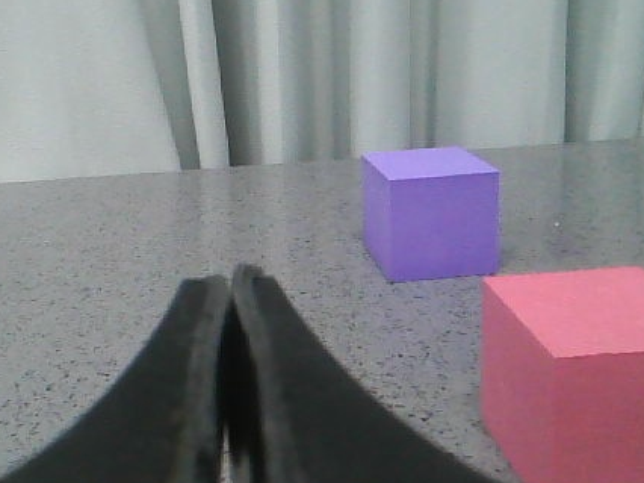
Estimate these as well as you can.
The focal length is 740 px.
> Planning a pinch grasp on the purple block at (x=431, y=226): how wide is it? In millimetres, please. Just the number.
79
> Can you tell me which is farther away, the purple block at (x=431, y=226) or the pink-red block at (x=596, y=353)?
purple block
